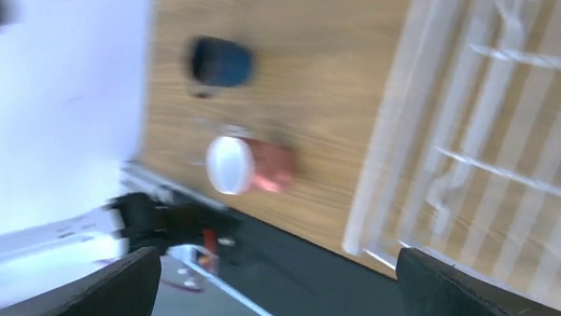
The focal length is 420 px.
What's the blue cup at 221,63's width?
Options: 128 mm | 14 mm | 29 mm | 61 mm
61 mm
